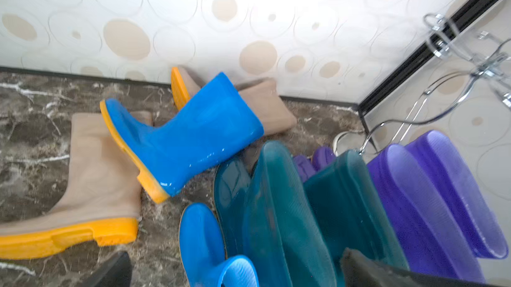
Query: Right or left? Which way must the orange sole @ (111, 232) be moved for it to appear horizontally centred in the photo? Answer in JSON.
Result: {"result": "right"}
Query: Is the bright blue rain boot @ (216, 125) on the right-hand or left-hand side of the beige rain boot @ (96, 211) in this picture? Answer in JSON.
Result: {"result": "right"}
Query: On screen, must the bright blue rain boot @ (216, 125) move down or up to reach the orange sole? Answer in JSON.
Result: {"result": "down"}
